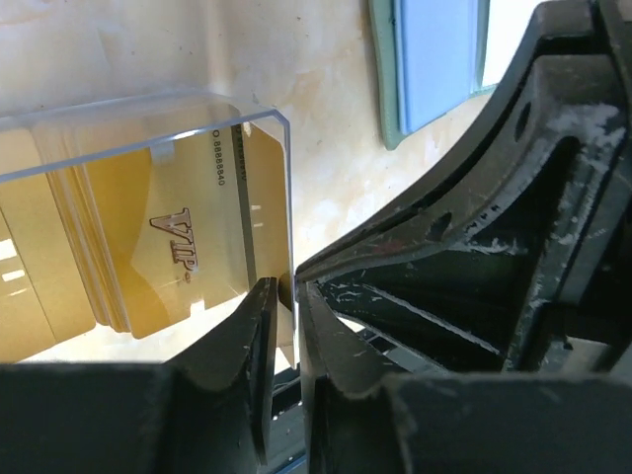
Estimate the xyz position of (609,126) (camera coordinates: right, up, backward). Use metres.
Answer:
(0.047, 0.018, -0.071)

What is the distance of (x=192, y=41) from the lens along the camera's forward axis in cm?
16.5

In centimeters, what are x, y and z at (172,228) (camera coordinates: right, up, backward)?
(-5.4, 0.3, -15.5)

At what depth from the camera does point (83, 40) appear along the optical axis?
14.1 cm

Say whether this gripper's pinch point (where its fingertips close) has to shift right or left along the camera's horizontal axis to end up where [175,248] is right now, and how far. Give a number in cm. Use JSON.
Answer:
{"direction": "left", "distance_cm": 4.3}

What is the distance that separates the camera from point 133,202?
144mm

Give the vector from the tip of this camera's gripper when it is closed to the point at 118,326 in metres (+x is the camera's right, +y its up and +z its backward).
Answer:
(-0.069, -0.017, -0.018)

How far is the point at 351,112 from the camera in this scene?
0.23 meters

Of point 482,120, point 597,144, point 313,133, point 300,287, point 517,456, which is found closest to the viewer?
point 517,456

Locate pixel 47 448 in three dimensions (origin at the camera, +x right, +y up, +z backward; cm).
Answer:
(-1.9, -1.5, -2.9)

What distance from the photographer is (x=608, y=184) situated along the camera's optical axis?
0.254ft

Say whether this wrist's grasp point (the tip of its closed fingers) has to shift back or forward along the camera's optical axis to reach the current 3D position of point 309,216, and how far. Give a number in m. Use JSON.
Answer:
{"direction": "forward", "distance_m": 0.096}

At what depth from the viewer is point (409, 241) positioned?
121mm

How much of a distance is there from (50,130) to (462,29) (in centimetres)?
22.3

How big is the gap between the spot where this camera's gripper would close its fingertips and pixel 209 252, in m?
0.04

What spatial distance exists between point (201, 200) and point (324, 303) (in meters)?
0.07

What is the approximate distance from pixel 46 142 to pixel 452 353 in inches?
5.58

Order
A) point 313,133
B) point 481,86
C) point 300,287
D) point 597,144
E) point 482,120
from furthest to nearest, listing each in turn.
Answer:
point 481,86 → point 313,133 → point 300,287 → point 482,120 → point 597,144

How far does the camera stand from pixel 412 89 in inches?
9.50

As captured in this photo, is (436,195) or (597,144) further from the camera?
(436,195)

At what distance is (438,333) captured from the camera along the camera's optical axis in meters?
0.15

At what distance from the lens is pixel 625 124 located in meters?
0.07

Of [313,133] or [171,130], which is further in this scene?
[313,133]

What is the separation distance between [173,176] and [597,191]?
4.77 inches

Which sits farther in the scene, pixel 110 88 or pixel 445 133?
pixel 445 133

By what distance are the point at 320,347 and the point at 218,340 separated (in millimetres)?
22

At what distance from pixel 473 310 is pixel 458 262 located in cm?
1.9
